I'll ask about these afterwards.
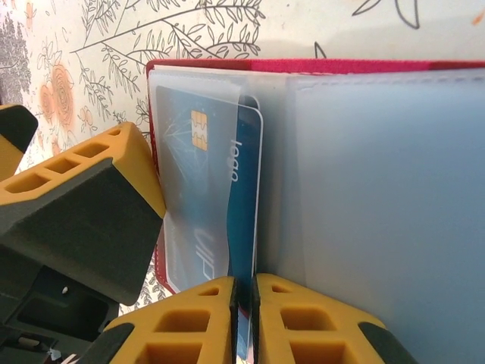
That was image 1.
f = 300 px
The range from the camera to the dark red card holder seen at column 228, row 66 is 92 mm.
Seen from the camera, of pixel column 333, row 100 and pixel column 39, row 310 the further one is pixel column 39, row 310.
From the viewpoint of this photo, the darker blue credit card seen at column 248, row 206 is 88 mm away.
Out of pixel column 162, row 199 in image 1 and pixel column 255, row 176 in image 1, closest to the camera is pixel column 255, row 176 in image 1.
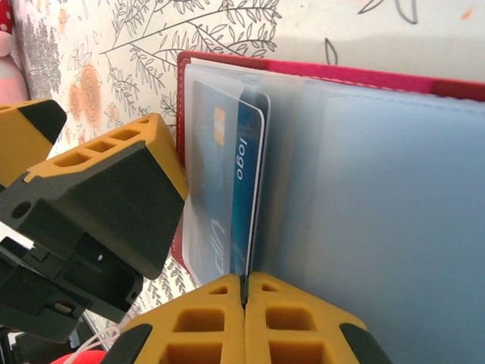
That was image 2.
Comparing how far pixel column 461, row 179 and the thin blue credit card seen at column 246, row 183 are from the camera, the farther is the thin blue credit card seen at column 246, row 183.
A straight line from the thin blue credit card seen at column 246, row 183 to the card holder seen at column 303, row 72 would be 40 mm long.
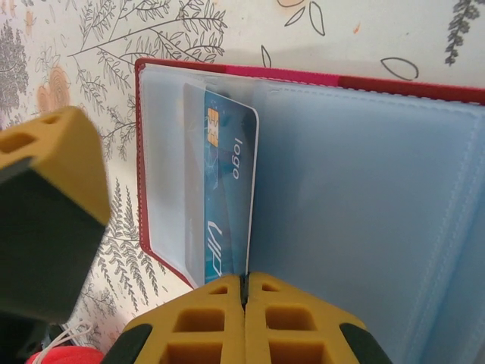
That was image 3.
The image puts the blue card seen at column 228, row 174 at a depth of 104 mm.
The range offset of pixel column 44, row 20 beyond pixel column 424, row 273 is 149 mm.
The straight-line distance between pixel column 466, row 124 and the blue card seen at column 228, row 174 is 68 mm.
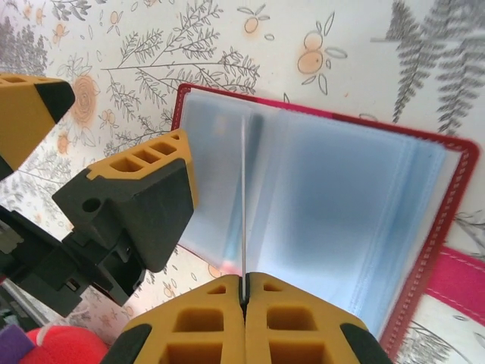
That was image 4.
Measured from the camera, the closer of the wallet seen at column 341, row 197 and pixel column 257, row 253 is the wallet seen at column 341, row 197.
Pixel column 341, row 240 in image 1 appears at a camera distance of 75 mm.
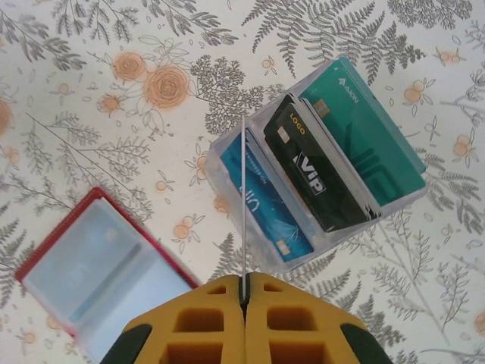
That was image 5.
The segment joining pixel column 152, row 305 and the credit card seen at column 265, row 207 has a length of 125 mm.
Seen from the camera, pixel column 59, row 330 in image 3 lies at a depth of 313 mm.
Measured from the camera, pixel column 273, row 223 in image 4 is 159 mm away.
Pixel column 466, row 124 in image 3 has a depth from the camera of 65 mm.
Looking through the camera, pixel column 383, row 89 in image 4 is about 128 mm away.
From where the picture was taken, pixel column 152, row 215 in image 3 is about 161 mm away.
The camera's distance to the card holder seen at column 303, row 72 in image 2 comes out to 89 mm.
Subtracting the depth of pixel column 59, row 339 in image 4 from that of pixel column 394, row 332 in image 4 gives -100 mm.
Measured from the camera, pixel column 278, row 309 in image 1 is 70 mm away.
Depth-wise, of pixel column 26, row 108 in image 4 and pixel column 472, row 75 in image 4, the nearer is pixel column 472, row 75 in image 4.
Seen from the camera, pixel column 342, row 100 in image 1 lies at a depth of 68 mm.
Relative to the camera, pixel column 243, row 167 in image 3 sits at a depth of 98 mm.
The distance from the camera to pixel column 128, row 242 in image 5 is 245 mm.
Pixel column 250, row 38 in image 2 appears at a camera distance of 102 mm.
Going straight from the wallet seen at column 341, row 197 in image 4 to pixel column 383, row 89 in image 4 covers 50 mm.
